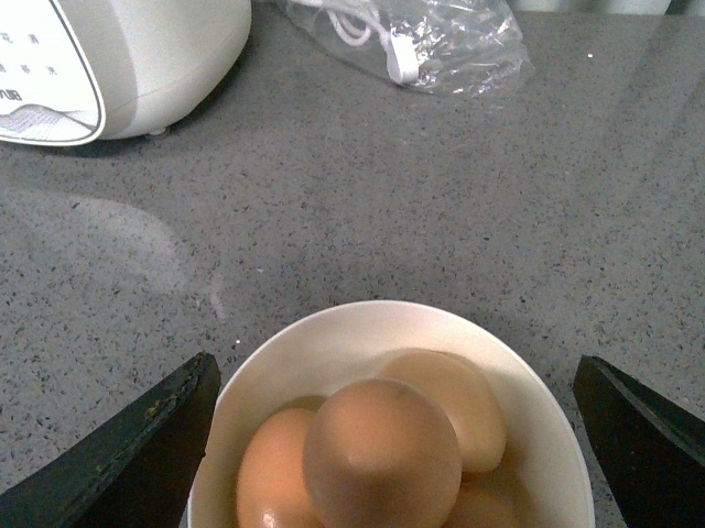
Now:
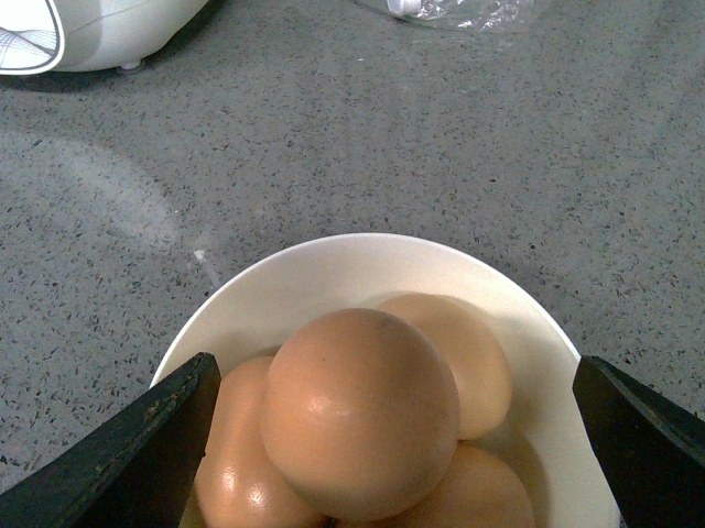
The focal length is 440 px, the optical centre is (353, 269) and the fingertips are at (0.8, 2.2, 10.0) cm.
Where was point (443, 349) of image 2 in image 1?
[446, 404]
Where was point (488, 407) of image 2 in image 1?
[485, 453]
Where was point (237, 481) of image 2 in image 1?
[275, 520]
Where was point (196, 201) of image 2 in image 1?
[221, 260]
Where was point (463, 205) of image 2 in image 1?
[460, 262]
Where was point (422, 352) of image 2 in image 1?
[430, 415]
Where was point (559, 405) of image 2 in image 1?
[546, 450]
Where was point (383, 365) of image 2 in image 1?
[399, 427]
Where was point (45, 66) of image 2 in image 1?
[86, 139]
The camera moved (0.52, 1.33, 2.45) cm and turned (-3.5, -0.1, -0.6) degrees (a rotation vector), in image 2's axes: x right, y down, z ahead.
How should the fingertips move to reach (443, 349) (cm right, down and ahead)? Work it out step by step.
Same point in image 1: (446, 404)
Lens distortion: small
Without the rotation = (446, 404) rotated by (3.5, 0.1, 0.6) degrees = (444, 376)
Disparity in y = 376 − 349 = 27 px
Pixels from centre = 376 − 269 = 107 px
Depth = (focal length × move down − pixels from centre × move ahead) ÷ disparity = (440 × 1.33 − 107 × 2.45) ÷ 27 = (585.2 − 262.15) ÷ 27 = 323.05 ÷ 27 = 12.0 cm
Right of the camera = (x − centre x) × depth ÷ focal length = (443 − 353) × 12.0 ÷ 440 = 2.5 cm
Down from the camera = (y − centre y) × depth ÷ focal length = (349 − 269) × 12.0 ÷ 440 = 2.2 cm
Offset = (right, down, depth) − fingertips = (2.5, 2.2, 12.0) − (0.8, 2.2, 10.0) = (1.7, 0.0, 2.0) cm
If I closed now, would that point be between the fingertips? no
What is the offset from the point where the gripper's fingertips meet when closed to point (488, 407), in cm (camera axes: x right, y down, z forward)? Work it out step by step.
Same point in image 1: (485, 453)
Lens distortion: small
Without the rotation = (485, 453) rotated by (3.5, 0.1, 0.6) degrees = (481, 424)
Disparity in y = 424 − 407 = 17 px
Pixels from centre = 424 − 269 = 155 px
Depth = (focal length × move down − pixels from centre × move ahead) ÷ disparity = (440 × 1.33 − 155 × 2.45) ÷ 17 = (585.2 − 379.75) ÷ 17 = 205.45 ÷ 17 = 12.1 cm
Right of the camera = (x − centre x) × depth ÷ focal length = (488 − 353) × 12.1 ÷ 440 = 3.7 cm
Down from the camera = (y − centre y) × depth ÷ focal length = (407 − 269) × 12.1 ÷ 440 = 3.8 cm
Offset = (right, down, depth) − fingertips = (3.7, 3.8, 12.1) − (0.8, 2.2, 10.0) = (2.9, 1.6, 2.1) cm
If I closed now, would that point be between the fingertips? no
